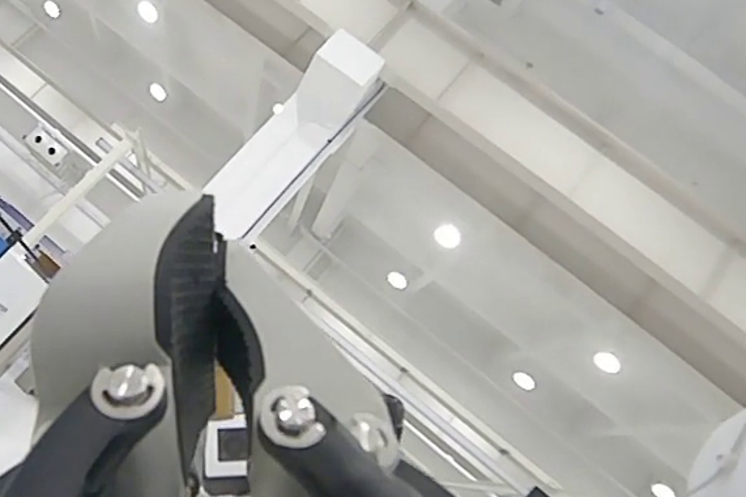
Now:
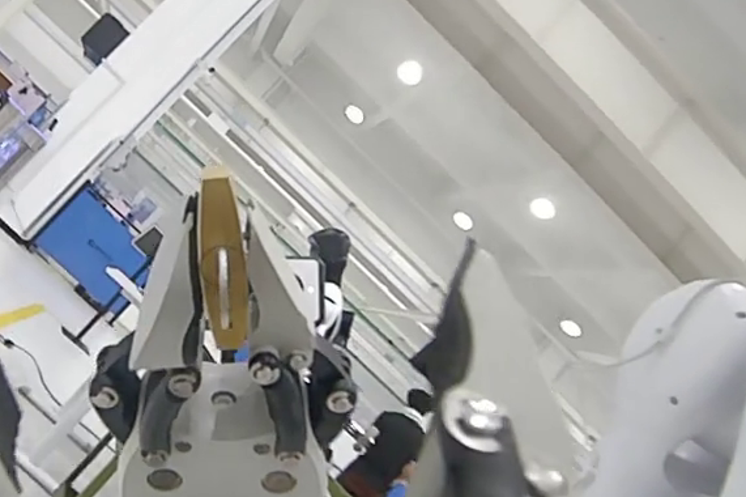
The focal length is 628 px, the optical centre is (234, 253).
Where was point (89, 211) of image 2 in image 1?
hidden
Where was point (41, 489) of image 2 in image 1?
out of view
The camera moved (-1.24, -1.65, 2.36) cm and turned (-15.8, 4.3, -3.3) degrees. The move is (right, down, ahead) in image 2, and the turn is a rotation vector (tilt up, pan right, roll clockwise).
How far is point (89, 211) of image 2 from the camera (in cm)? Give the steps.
Match in image 1: hidden, so can't triangulate
Estimated depth ~ 608.4 cm
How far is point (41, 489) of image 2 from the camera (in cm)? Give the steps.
Match in image 1: out of view, so can't triangulate
Estimated depth ~ 238.4 cm
